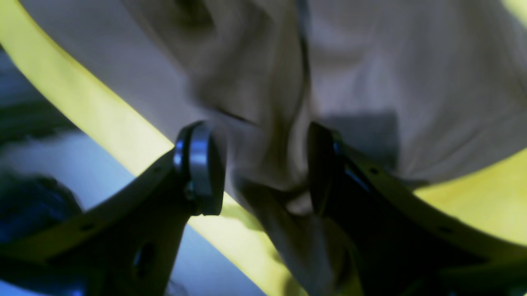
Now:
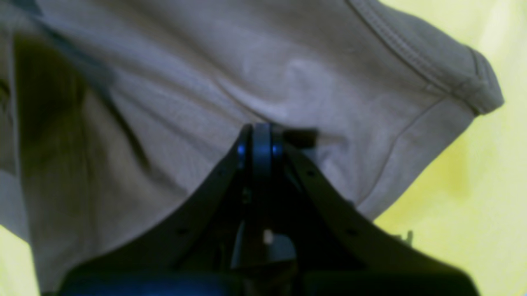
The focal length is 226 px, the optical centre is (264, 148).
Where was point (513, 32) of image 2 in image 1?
out of view
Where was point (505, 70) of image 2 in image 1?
out of view
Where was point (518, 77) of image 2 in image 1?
out of view
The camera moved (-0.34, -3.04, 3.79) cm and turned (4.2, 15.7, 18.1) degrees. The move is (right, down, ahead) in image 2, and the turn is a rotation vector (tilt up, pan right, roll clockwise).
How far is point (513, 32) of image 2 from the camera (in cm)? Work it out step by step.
In image 1: out of view, so can't triangulate
Depth by eye ~ 12.3 cm
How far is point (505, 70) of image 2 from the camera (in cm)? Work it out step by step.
In image 1: out of view, so can't triangulate
Depth by eye ~ 12.8 cm
